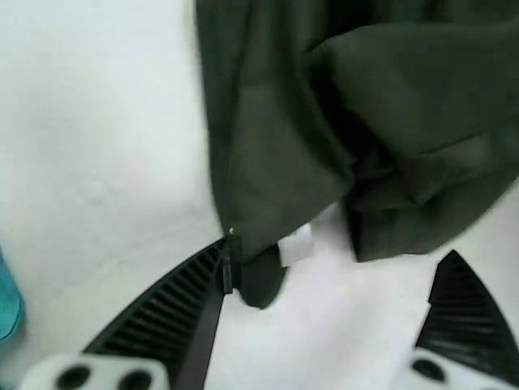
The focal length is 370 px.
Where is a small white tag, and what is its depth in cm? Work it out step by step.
Pixel: (296, 247)
Edge pixels: (280, 252), (312, 238)
Apparent size = √((312 − 280)² + (252 − 238)²) = 35 px
Physical size ≈ 1.5 cm
Depth = focal length × physical size / apparent size = 370 × 1.5 / 35 = 15.9 cm
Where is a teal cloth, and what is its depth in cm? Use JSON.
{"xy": [11, 302], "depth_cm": 19.4}
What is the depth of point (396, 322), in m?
0.169
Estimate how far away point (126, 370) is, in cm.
7.2
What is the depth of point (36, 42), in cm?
18.0
